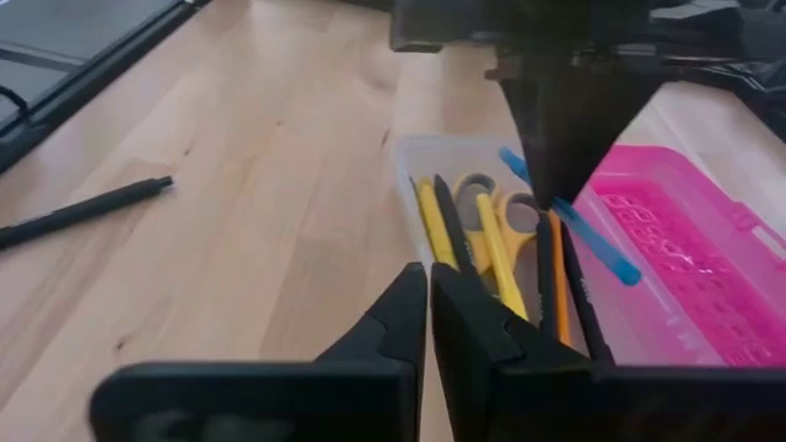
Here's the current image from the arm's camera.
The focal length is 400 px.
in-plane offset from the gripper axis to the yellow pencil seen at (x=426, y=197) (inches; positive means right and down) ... (0.5, 1.1)
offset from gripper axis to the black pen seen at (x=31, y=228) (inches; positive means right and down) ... (-8.1, 1.0)
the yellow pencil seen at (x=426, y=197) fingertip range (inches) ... 6.7
